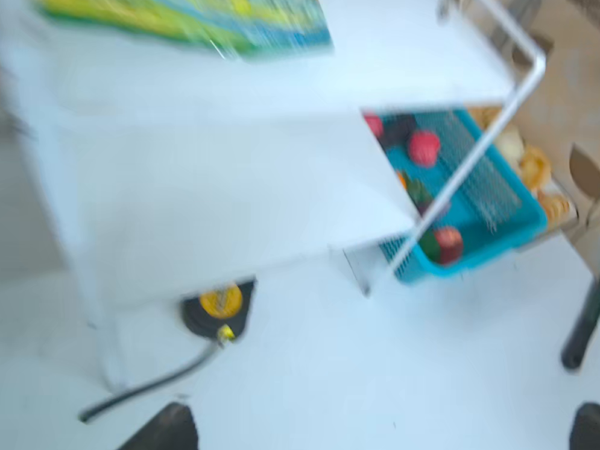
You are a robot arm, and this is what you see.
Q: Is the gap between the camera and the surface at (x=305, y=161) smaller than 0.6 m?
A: Yes
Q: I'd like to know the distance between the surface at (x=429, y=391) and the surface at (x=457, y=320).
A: 0.110 m
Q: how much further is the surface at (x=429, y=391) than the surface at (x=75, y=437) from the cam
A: 0.077 m
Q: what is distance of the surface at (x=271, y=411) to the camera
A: 0.448 m
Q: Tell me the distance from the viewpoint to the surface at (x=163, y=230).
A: 0.346 m
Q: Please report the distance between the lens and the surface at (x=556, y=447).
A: 0.480 m
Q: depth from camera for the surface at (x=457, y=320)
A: 0.550 m
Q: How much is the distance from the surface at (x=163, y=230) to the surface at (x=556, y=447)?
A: 0.526 m
